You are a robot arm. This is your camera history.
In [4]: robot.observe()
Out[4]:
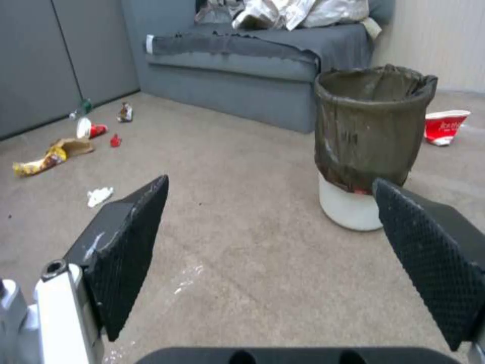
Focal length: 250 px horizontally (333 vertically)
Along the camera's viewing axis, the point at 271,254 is 60 cm out.
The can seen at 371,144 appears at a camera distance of 52 cm.
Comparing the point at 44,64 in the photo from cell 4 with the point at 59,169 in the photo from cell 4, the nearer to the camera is the point at 59,169 in the photo from cell 4.
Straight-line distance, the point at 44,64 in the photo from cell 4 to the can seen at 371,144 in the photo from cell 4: 175 cm.
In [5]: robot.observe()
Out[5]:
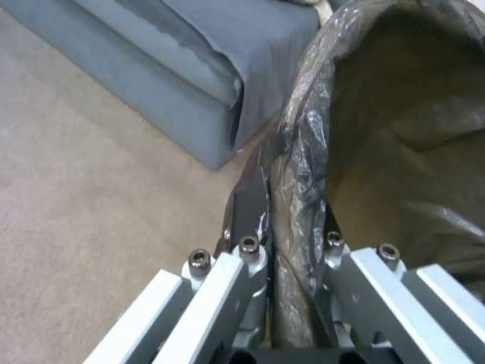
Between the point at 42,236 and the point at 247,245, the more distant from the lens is the point at 42,236.
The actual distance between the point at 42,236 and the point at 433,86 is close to 62 cm.
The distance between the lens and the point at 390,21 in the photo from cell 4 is 140 cm.
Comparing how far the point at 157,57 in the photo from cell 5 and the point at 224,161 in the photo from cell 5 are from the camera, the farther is the point at 224,161 in the photo from cell 5.
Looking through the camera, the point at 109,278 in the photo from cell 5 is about 47 cm away.
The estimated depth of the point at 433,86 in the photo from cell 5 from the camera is 16 cm.
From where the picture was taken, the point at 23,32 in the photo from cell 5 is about 87 cm away.
